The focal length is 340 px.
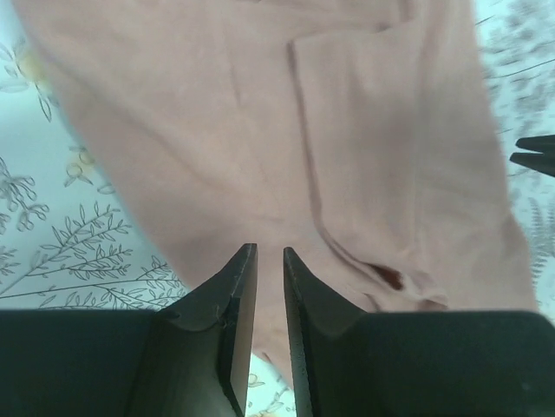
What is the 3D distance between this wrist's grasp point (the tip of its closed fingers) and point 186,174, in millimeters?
67

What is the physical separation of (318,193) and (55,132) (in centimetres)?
14.5

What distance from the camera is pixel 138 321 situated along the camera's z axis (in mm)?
34

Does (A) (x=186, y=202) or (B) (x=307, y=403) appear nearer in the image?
(B) (x=307, y=403)

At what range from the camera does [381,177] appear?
0.230 m

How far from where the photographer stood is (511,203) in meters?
0.279

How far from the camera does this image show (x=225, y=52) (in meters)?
0.179

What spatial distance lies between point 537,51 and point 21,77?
0.339 m

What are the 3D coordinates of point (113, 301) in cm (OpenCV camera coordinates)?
(-8.4, 4.8, 18.0)

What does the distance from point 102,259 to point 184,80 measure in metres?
0.101

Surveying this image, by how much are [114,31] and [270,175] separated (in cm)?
10.6

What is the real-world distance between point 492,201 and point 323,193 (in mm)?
157

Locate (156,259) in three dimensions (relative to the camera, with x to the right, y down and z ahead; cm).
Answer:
(-6.2, 2.6, 18.5)

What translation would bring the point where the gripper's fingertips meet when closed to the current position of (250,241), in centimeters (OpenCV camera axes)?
(-1.1, 0.0, 5.4)

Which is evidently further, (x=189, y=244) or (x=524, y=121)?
(x=524, y=121)

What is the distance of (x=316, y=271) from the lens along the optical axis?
0.225 meters

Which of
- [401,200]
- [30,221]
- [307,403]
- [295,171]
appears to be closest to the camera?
[307,403]

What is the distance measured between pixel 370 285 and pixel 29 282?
20.3 centimetres

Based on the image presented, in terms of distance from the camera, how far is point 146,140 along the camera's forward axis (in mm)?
172

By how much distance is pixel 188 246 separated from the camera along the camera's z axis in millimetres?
190

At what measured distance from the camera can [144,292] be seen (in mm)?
186

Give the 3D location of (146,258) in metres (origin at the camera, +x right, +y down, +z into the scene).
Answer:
(-0.067, 0.025, 0.183)

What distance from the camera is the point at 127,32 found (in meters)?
0.161

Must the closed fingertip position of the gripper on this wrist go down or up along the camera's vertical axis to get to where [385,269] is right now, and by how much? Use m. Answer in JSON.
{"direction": "down", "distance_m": 0.023}

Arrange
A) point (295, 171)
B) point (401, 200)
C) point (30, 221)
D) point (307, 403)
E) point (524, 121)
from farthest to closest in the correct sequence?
point (524, 121) > point (401, 200) > point (295, 171) > point (30, 221) > point (307, 403)

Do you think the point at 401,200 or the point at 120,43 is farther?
the point at 401,200

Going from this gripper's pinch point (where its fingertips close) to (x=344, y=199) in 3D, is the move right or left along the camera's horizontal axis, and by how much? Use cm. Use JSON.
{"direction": "right", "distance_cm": 4.9}
